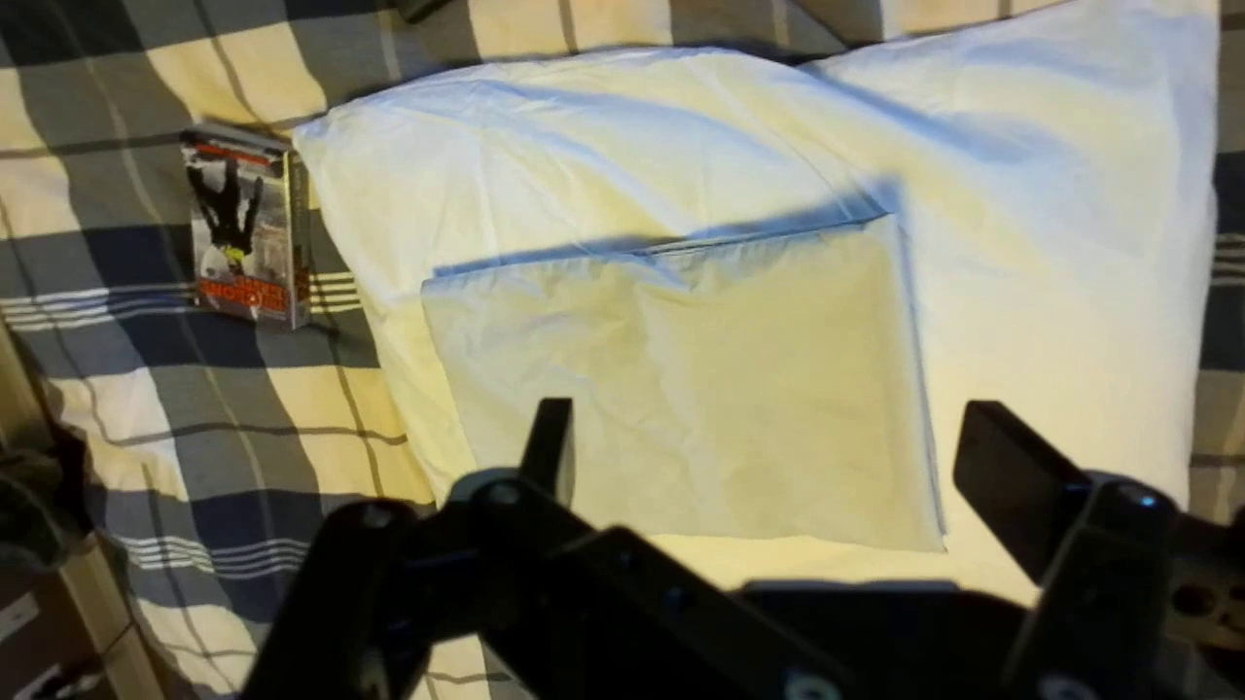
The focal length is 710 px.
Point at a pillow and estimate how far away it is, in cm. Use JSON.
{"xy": [724, 346], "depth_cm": 50.0}
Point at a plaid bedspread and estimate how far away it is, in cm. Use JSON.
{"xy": [231, 416], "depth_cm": 76.8}
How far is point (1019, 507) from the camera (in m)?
0.134
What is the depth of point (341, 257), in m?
0.597
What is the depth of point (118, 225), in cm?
69.6
